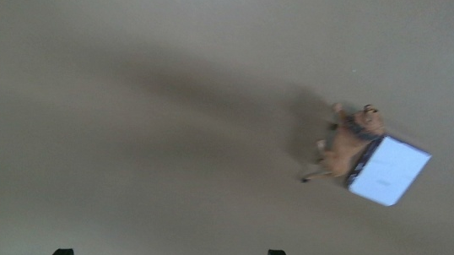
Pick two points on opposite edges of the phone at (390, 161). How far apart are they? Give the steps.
Actual span ≈ 8.5 cm
Endpoints: (364, 197), (405, 142)
Span in the image = √((405 - 364)² + (197 - 142)²) = 69 px
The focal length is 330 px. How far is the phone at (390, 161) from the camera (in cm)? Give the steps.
Distance from the camera = focal length × actual span / span in the image = 330 × 8.5 / 69 = 40.7 cm
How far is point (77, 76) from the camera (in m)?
0.381
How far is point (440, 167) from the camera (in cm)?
42.6
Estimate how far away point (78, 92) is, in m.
0.388
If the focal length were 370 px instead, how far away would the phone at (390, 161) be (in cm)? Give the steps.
Distance from the camera = focal length × actual span / span in the image = 370 × 8.5 / 69 = 45.6 cm
